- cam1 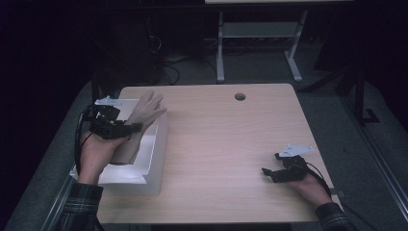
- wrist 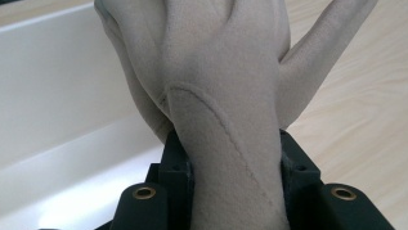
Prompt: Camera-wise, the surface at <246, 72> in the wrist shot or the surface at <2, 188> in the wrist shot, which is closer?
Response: The surface at <246, 72> in the wrist shot, by the look of it.

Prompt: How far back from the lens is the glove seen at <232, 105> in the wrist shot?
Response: Close to 85 mm.

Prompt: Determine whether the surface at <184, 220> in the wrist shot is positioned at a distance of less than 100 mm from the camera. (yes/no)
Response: Yes

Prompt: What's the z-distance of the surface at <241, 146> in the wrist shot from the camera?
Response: The surface at <241, 146> in the wrist shot sits about 80 mm away.

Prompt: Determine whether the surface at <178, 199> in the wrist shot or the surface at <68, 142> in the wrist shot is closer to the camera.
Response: The surface at <178, 199> in the wrist shot is closer to the camera.

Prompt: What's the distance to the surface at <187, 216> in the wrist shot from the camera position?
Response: 79 mm or so.

